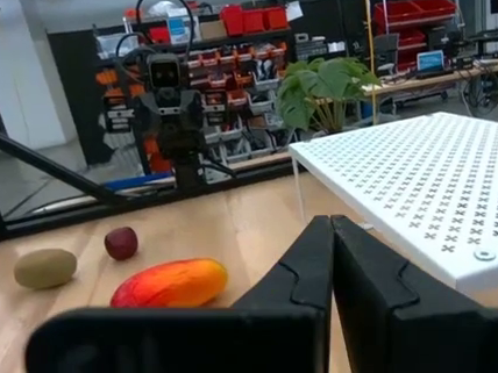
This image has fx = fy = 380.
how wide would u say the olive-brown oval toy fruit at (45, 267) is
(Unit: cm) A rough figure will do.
Around 5 centimeters, I'd say.

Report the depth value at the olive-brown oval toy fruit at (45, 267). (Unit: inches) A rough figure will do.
Close to 19 inches.

